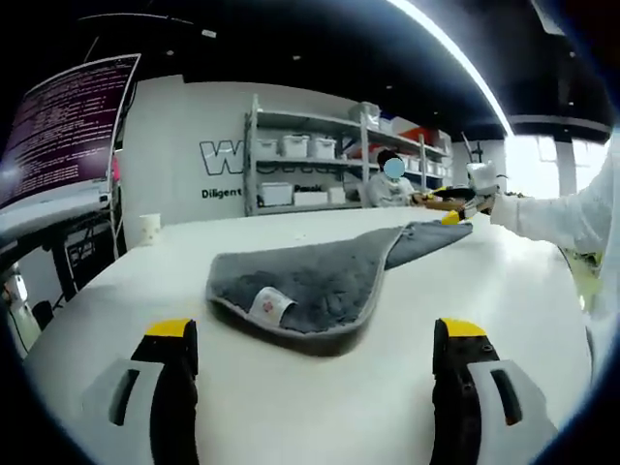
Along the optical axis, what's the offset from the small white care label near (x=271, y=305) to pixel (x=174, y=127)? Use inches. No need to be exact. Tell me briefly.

by 69 inches

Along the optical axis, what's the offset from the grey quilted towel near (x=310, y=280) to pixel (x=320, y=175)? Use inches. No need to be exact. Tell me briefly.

by 112 inches

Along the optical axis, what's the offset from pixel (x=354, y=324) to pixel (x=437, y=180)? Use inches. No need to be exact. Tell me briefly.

by 171 inches

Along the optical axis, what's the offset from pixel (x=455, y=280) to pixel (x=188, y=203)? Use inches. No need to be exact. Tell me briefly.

by 79 inches

